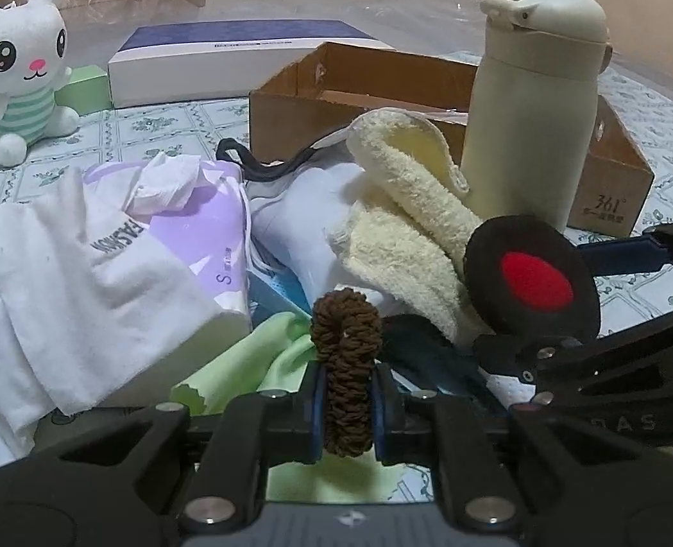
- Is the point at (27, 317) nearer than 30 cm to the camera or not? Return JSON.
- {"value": true}
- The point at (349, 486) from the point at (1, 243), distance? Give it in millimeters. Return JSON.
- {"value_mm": 156}
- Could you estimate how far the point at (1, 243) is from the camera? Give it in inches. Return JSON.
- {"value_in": 5.2}
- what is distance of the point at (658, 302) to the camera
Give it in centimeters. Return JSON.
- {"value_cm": 28.1}
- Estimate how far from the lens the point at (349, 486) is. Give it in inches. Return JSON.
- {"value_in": 6.9}
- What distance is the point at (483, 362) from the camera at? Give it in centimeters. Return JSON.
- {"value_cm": 19.8}
